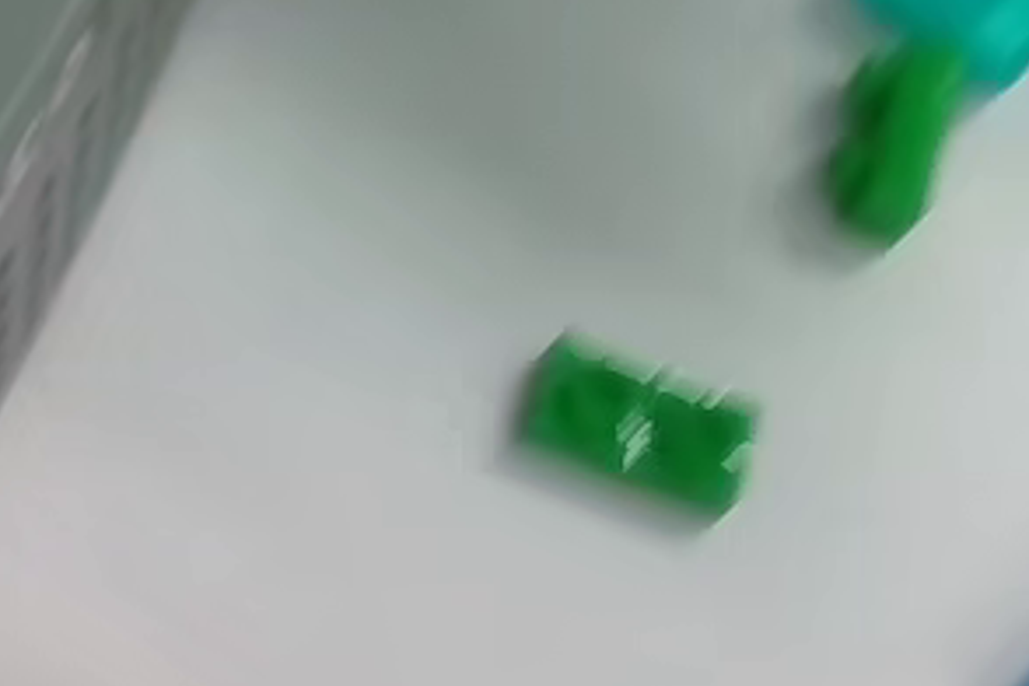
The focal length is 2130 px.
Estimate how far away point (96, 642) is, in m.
0.277
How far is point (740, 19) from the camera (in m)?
0.344
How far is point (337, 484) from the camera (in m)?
0.294
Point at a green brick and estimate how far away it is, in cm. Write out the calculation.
Location: (670, 439)
Edge pixels: (530, 386), (746, 466)
Size in the image = sqrt((746 - 530)**2 + (466 - 386)**2) = 230 px
Real size ~ 3.3 cm
Depth = focal length * real size / size in the image = 2130 * 3.3 / 230 = 30.6 cm
